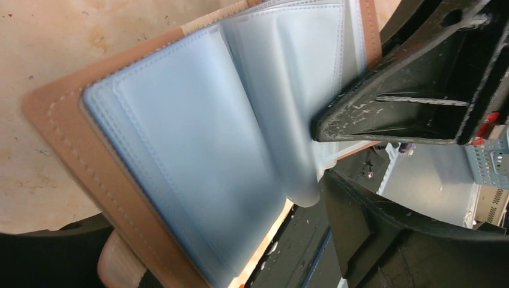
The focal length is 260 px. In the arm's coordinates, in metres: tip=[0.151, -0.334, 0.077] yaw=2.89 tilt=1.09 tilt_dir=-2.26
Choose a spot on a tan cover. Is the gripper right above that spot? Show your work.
Tan cover: pixel (59, 117)
Going straight down, the gripper lands at: (258, 177)
Gap right in the picture ≈ -0.093 m
Gap up in the picture ≈ 0.020 m
Picture right, in the arm's axes = (cos(yaw), sin(yaw)) = (cos(2.89), sin(2.89)) = (-0.969, 0.249)
Picture up, in the arm's axes = (-sin(yaw), cos(yaw)) = (-0.249, -0.969)
Move = gap right × picture right + gap up × picture up = -0.093 × (-0.969, 0.249) + 0.020 × (-0.249, -0.969) = (0.085, -0.043) m
Goal = tip + move = (0.151, -0.334) + (0.085, -0.043) = (0.236, -0.377) m
Length of the move = √(0.085² + (-0.043)²) = 0.095 m
Lined up (within 0.02 m)? 0.095 ≥ 0.02, so no
